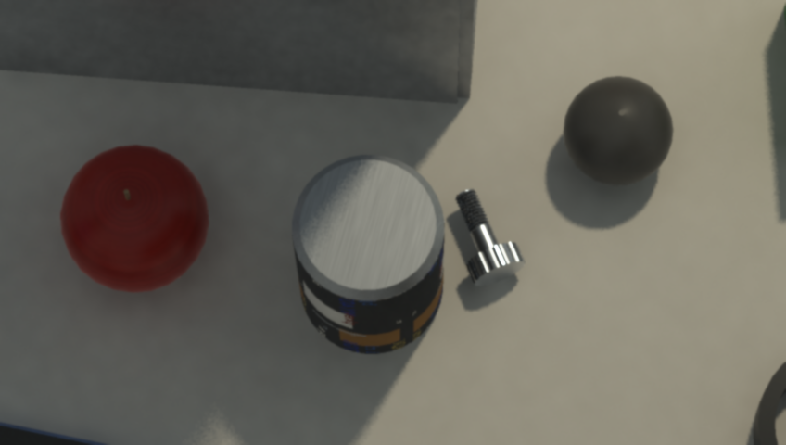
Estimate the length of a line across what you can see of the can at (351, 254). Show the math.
Physical span ≈ 7.2 cm
Edges: (295, 254), (443, 254)
Span in the image = 443 − 295 = 148 px
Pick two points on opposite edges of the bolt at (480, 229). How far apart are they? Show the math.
Physical span ≈ 5.0 cm
Edges: (463, 191), (502, 279)
Span in the image = √((502 − 463)² + (279 − 191)²) = 96 px
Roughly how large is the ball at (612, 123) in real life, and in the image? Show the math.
Physical span ≈ 5.6 cm
Edges: (587, 85), (648, 175)
Span in the image = √((648 − 587)² + (175 − 85)²) = 109 px
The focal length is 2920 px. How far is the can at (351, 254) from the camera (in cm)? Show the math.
Depth = focal length × physical span / span in the image = 2920 × 7.2 / 148 = 142.1 cm
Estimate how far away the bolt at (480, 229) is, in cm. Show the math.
Depth = focal length × physical span / span in the image = 2920 × 5.0 / 96 = 152.1 cm
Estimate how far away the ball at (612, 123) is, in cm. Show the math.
Depth = focal length × physical span / span in the image = 2920 × 5.6 / 109 = 150.0 cm
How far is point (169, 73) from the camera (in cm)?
153.7
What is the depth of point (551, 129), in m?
1.54
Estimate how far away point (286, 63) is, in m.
1.51
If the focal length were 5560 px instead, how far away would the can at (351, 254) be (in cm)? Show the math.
Depth = focal length × physical span / span in the image = 5560 × 7.2 / 148 = 270.5 cm
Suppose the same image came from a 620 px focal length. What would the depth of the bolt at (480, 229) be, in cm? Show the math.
Depth = focal length × physical span / span in the image = 620 × 5.0 / 96 = 32.3 cm
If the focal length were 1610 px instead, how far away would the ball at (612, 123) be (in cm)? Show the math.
Depth = focal length × physical span / span in the image = 1610 × 5.6 / 109 = 82.7 cm
